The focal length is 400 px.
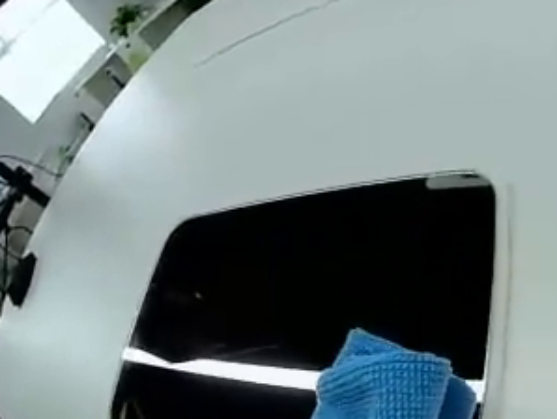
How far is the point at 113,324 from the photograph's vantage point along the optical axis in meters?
0.289

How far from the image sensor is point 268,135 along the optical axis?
307mm

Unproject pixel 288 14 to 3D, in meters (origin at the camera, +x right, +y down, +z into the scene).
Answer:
(0.000, -0.284, 0.520)

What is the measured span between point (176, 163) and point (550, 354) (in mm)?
358

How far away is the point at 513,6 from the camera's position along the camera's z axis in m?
0.251

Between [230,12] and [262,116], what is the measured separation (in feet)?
1.966

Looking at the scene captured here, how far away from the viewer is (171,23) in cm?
365.7

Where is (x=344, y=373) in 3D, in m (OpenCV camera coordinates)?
(0.018, 0.046, 0.103)

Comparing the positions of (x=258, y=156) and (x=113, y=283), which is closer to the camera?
(x=258, y=156)

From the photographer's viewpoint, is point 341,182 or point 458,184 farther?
point 341,182

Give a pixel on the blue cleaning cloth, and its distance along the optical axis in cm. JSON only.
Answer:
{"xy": [380, 408], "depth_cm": 8.8}

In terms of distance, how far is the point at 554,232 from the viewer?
12.9 cm

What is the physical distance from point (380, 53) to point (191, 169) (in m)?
0.189

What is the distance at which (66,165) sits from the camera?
440.8 centimetres

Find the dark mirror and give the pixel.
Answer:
[307, 305]

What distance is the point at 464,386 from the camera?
0.094 m

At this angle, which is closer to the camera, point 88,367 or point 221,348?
point 221,348

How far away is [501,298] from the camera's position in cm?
12.5

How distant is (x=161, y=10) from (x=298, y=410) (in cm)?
421.7
